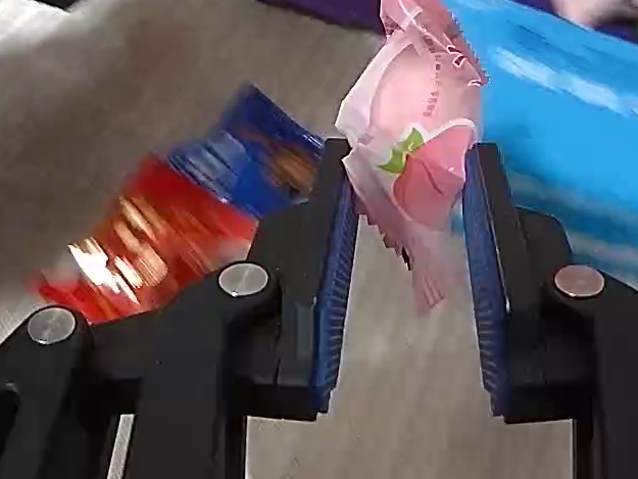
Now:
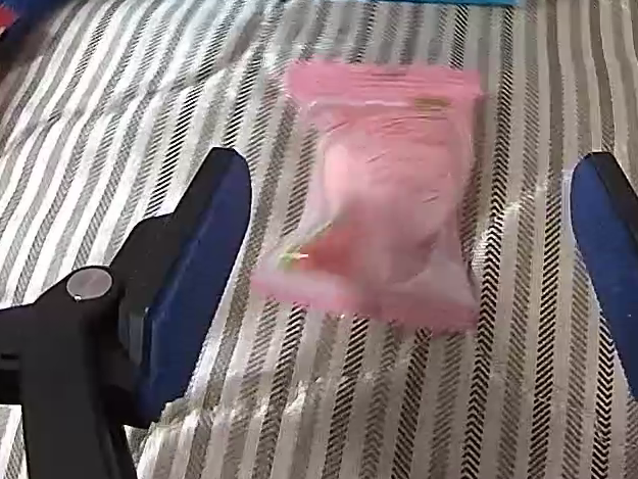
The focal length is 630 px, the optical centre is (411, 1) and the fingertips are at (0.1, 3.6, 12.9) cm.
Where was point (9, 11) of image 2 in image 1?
[254, 217]
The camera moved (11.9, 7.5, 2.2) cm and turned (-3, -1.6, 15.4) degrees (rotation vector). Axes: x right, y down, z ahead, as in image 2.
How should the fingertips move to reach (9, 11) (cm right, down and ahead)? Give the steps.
Same point in image 1: (254, 217)
Lens distortion: too large to triangulate
Estimated depth ~ 19.5 cm
Right of the camera ~ -14.6 cm
Down from the camera ~ 0.4 cm
Offset = (right, down, depth) - fingertips = (-14.6, 0.4, 19.5) - (0.1, 3.6, 12.9) = (-14.7, -3.2, 6.6) cm
Between the fingers? no
